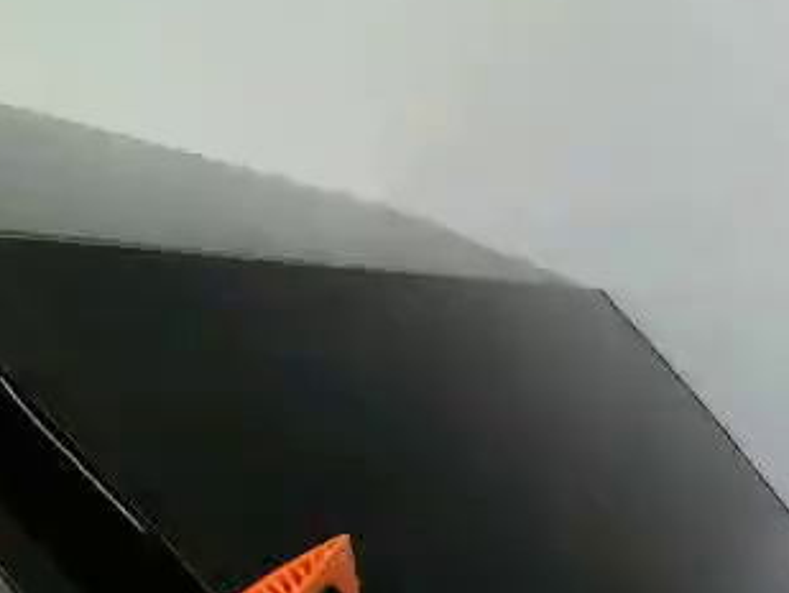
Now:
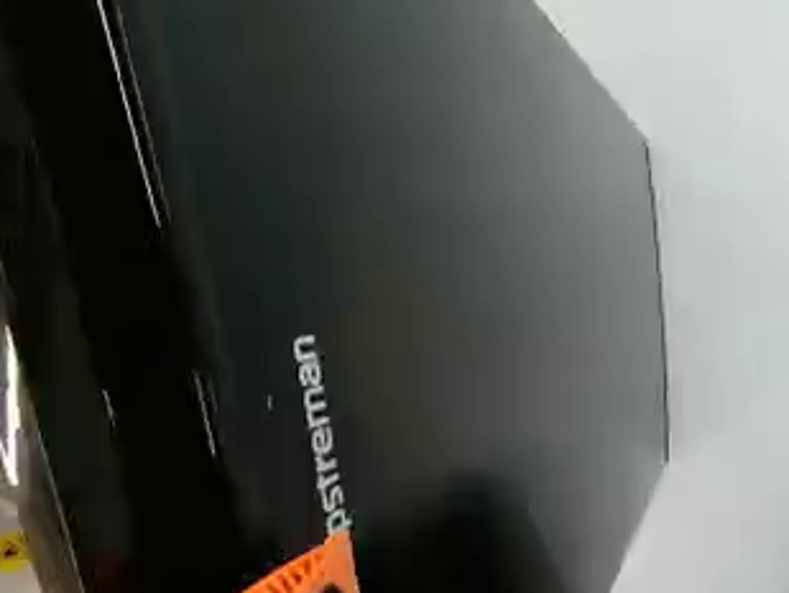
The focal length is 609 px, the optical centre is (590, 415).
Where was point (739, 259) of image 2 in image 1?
[709, 390]
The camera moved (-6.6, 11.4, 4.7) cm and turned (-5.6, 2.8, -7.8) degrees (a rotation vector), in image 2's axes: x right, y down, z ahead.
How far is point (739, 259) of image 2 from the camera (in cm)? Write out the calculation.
Same point in image 1: (709, 390)
Lens distortion: small
With the camera's turn undone = (709, 390) rotated by (5.6, -2.8, 7.8) degrees = (686, 345)
Disparity in y = 345 − 259 = 86 px
Pixels from centre = 345 − 415 = -70 px
Depth = (focal length × move down − pixels from centre × move ahead) ÷ disparity = (609 × 11.4 − (-70) × 4.7) ÷ 86 = (6942.6 − (-329)) ÷ 86 = 7271.6 ÷ 86 = 84.6 cm
